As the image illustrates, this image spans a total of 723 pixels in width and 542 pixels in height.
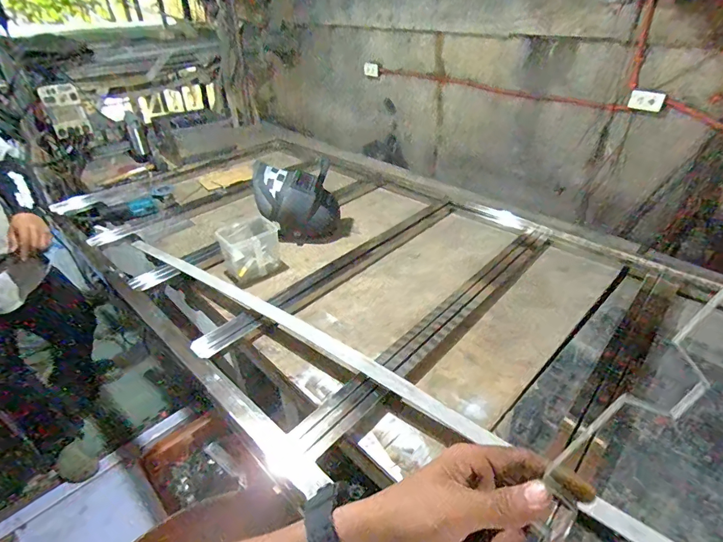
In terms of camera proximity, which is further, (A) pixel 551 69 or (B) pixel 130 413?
(A) pixel 551 69

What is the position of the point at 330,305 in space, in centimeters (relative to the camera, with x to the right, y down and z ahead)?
(-9.0, 10.1, 115.3)

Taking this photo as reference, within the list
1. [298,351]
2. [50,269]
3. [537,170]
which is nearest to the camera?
[298,351]

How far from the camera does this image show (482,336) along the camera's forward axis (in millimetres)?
1058

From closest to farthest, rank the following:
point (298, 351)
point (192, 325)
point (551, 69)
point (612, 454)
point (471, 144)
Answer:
point (612, 454), point (298, 351), point (192, 325), point (551, 69), point (471, 144)

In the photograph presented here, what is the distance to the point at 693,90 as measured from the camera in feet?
4.987

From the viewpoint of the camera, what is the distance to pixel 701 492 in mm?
720

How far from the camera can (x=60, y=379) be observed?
1525 mm

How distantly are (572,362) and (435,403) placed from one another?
14.71 inches

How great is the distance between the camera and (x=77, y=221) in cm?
178.5

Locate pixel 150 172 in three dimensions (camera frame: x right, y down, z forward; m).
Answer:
(-1.063, -0.499, 2.005)

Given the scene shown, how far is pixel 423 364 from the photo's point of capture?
96.4 cm

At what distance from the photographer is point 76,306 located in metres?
1.400

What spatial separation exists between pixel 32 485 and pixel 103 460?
217 millimetres

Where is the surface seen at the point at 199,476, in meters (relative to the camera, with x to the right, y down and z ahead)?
(-0.631, 0.802, 1.551)

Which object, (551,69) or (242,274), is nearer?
(242,274)

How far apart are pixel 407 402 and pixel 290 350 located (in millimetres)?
338

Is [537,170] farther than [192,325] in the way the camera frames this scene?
Yes

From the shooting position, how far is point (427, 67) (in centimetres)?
229.9

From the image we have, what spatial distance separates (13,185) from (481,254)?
1410 millimetres

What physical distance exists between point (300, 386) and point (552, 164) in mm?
1752

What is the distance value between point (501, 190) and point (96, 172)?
7.418 ft

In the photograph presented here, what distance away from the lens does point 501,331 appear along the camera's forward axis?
1.065 m
